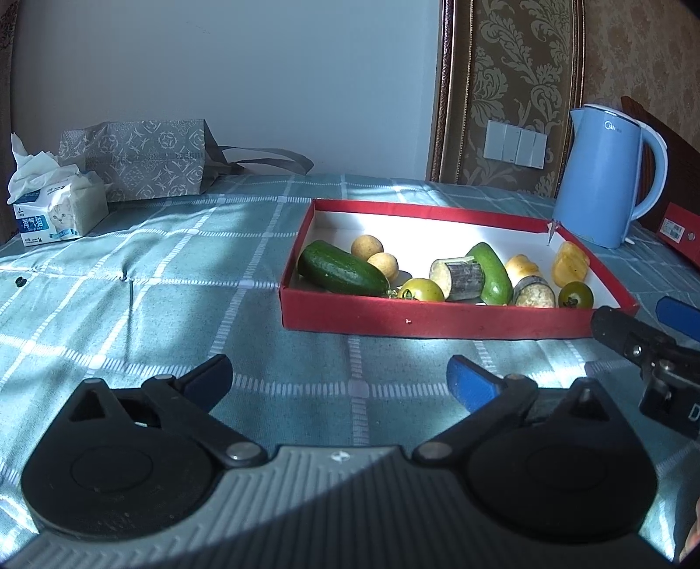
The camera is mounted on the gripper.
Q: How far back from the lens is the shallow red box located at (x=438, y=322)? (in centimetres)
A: Around 20.8 cm.
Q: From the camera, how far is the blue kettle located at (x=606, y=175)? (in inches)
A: Close to 14.7 in.
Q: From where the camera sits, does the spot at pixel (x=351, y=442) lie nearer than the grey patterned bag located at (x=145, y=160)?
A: yes
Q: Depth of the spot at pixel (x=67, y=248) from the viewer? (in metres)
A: 0.305 m, roughly.
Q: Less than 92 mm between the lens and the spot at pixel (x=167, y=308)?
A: no
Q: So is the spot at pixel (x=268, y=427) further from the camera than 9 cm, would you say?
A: yes
